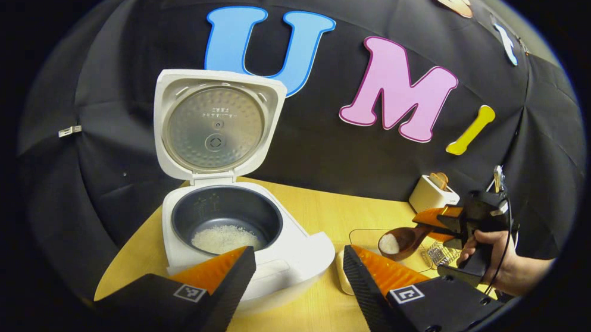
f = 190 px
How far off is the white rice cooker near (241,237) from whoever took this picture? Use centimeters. That's 39.1 centimeters.
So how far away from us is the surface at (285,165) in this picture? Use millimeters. About 644 millimeters from the camera.
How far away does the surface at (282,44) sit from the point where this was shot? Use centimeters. Roughly 38.4 centimeters.
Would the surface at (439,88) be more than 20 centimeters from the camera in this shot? Yes.
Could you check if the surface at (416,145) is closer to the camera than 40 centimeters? No.
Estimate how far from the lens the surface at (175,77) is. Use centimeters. Depth: 22.1 centimeters.
